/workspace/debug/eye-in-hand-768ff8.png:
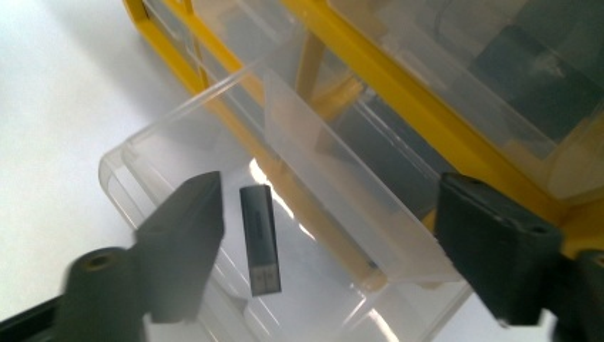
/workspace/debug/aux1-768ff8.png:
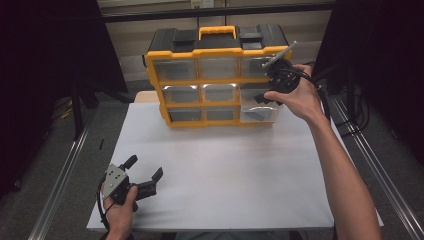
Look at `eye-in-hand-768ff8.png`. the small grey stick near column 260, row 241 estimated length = 6.1 centimeters.
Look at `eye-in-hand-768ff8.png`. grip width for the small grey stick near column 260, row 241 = 1.6 centimeters.
